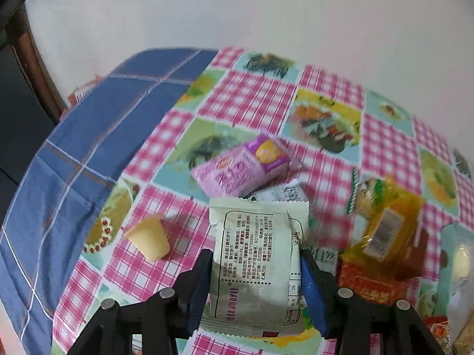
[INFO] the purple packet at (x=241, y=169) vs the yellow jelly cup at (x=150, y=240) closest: yellow jelly cup
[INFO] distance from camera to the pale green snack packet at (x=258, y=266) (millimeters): 108
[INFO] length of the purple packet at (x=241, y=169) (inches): 3.9
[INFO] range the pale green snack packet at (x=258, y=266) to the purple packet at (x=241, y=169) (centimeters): 11.4
